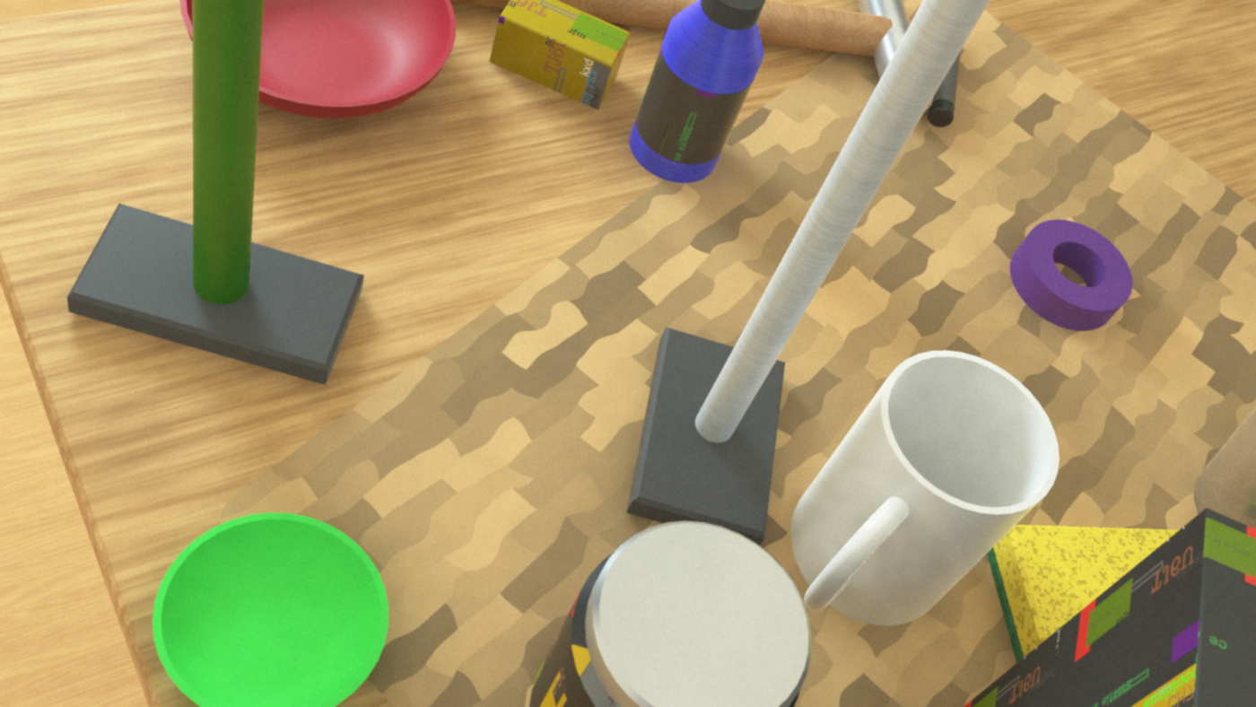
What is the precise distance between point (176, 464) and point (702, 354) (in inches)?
9.65

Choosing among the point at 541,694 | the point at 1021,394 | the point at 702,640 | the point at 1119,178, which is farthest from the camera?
the point at 1119,178

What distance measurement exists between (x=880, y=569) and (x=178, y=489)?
0.295 meters

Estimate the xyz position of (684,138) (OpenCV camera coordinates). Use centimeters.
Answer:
(2.9, -11.3, 71.2)

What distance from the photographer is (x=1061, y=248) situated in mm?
767

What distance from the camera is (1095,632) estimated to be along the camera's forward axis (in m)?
0.491

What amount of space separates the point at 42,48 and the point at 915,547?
0.488m

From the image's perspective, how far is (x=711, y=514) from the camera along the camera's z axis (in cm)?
60.5

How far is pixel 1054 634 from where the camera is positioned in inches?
20.77

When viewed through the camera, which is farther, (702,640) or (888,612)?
(888,612)

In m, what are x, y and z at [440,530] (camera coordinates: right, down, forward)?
(-0.080, 0.076, 0.583)

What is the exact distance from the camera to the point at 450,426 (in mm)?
614

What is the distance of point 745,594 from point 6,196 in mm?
390

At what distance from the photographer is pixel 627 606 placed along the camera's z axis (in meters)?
0.469

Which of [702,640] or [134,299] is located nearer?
[702,640]

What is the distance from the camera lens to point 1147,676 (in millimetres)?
439

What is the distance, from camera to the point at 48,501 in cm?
119.8
